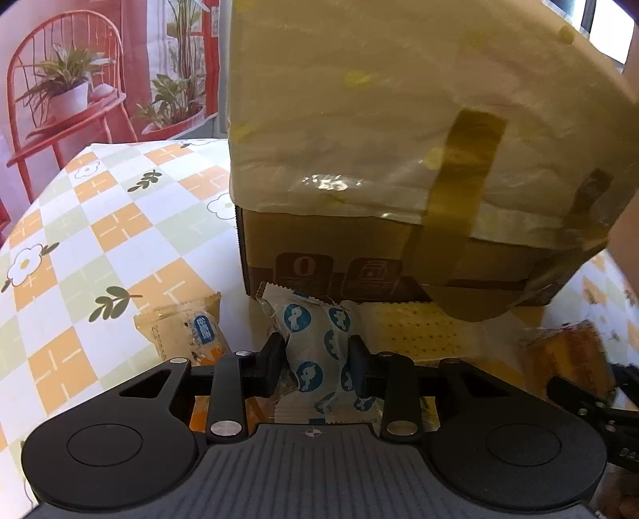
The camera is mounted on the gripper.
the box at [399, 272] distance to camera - 0.19 meters
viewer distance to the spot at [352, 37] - 0.08 meters
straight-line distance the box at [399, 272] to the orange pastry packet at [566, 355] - 0.15 meters
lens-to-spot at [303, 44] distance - 0.09 meters
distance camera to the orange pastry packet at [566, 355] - 0.16 meters
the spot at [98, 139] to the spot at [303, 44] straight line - 0.95 meters
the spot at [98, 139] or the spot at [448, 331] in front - the spot at [448, 331]
